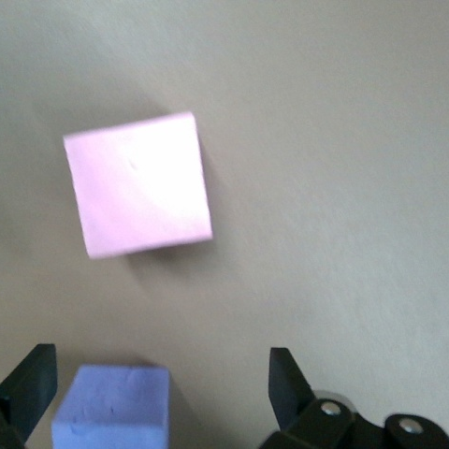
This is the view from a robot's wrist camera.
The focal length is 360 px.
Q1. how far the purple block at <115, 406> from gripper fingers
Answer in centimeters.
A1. 7.3

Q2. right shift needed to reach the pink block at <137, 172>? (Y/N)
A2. N.

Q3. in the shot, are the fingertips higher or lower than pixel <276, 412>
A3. Higher.

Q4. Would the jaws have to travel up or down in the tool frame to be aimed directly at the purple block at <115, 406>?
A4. down

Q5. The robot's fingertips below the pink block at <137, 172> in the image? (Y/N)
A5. Y.

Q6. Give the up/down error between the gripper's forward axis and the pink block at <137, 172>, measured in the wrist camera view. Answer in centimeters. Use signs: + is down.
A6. -8.8

